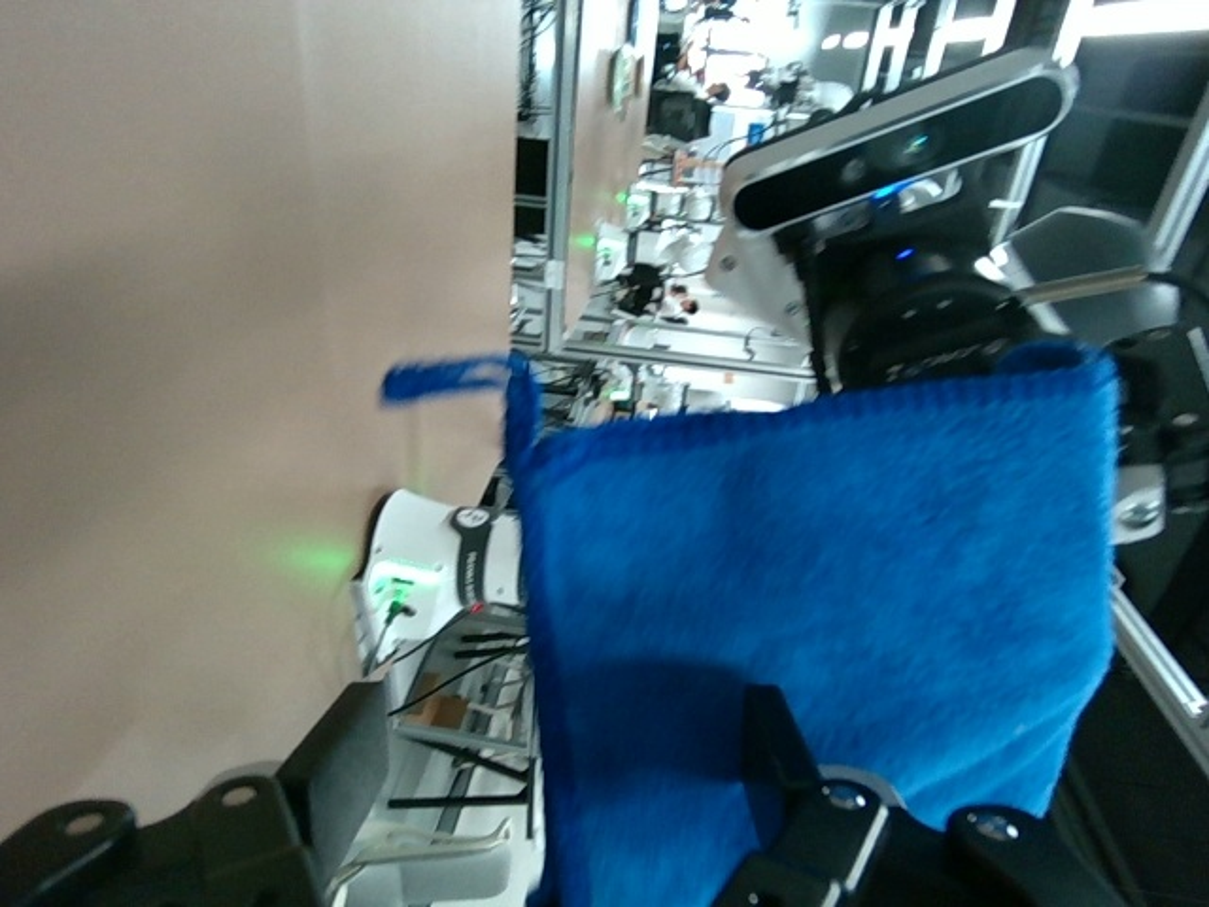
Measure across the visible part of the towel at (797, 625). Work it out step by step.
True size ≈ 12.5 cm
Endpoints: (528, 632), (1109, 618)
Size in pixels = sqrt((1109 - 528)^2 + (632 - 618)^2) = 581 px
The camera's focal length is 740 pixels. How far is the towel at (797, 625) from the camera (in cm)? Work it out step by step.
Distance = focal length * true size / size in pixels = 740 * 12.5 / 581 = 15.9 cm
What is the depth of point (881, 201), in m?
0.265
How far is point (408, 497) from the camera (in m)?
0.953
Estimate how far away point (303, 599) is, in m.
0.753
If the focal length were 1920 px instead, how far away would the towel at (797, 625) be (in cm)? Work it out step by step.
Distance = focal length * true size / size in pixels = 1920 * 12.5 / 581 = 41.3 cm
